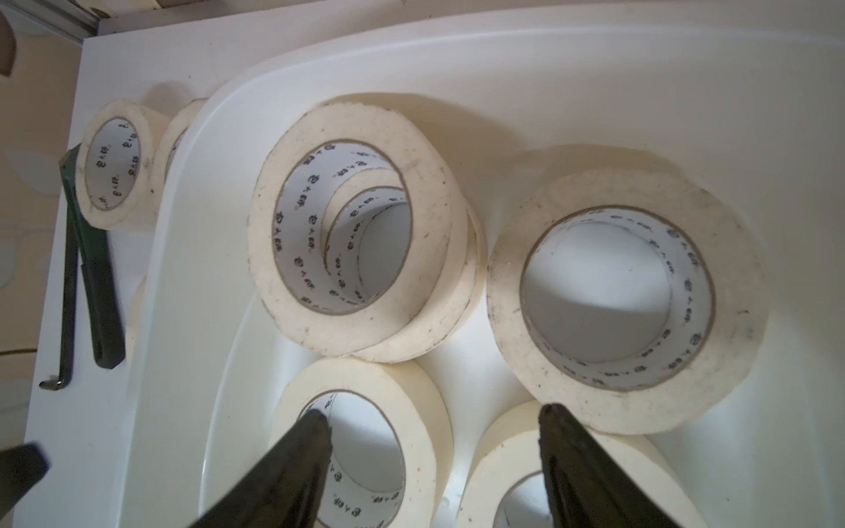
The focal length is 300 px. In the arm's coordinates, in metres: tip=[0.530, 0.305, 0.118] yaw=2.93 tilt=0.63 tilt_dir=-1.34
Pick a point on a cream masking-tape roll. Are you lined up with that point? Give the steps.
Cream masking-tape roll: at (638, 393)
Spot straight below the gripper: (480, 362)
Error right in the picture: about 0.076 m
Error up in the picture: about 0.000 m
Picture right, in the arm's axes = (cos(yaw), sin(yaw)) = (cos(2.93), sin(2.93)) = (-0.978, 0.210)
Picture up, in the arm's axes = (-sin(yaw), cos(yaw)) = (-0.210, -0.978)
Move = error right * picture right + error up * picture up = 0.076 * (-0.978, 0.210) + 0.000 * (-0.210, -0.978) = (-0.074, 0.016) m
Target = tip + move = (0.530, 0.305) + (-0.074, 0.016) = (0.456, 0.321) m
Length of the move = sqrt((-0.074)^2 + 0.016^2) = 0.076 m
Lined up (within 0.02 m)? 0.076 >= 0.02, so no
